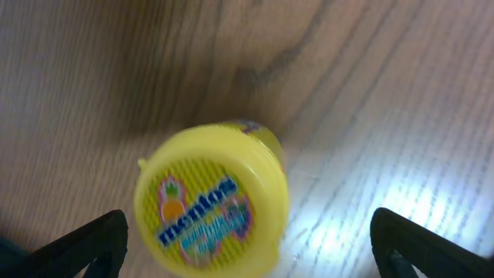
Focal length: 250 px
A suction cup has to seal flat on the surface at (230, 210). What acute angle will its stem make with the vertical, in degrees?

1

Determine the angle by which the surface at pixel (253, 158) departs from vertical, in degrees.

34

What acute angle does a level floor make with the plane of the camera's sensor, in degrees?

10

